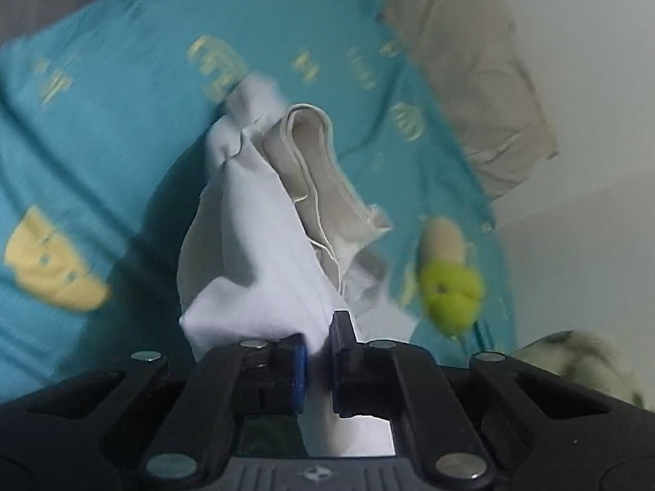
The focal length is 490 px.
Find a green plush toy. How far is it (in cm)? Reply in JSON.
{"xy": [451, 287], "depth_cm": 71.2}
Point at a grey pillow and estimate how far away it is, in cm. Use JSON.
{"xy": [447, 12], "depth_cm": 105.6}
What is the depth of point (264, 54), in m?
0.582
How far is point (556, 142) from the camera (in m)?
1.386
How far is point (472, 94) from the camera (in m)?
1.115
